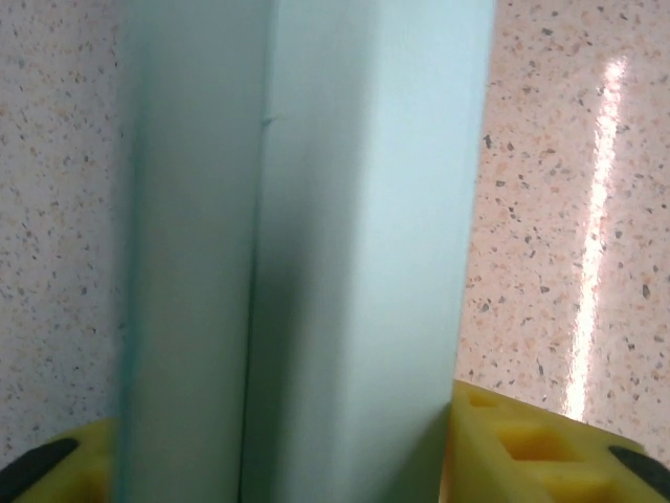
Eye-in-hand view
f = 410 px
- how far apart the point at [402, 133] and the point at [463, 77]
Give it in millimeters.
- Best guess: 16 millimeters.
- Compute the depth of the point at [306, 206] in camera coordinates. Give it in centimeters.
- I'd estimate 6.6 centimeters.
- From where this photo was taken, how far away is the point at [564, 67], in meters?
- 0.161 meters or so.
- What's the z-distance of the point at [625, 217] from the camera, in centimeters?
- It's about 16.0 centimeters away.
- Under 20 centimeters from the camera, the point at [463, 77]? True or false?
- True.
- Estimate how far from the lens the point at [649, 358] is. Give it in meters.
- Estimated at 0.160 meters.
